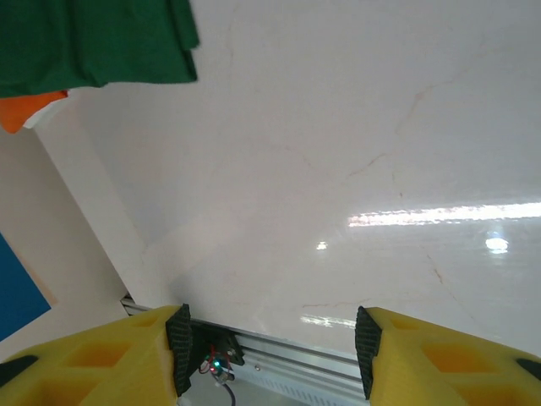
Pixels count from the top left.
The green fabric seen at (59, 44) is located 366 millimeters from the end effector's fingertips.
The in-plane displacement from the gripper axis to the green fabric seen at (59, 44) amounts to 212 millimeters left and 66 millimeters up.
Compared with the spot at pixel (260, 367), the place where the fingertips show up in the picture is higher.
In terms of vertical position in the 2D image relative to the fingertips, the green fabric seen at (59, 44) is further up.
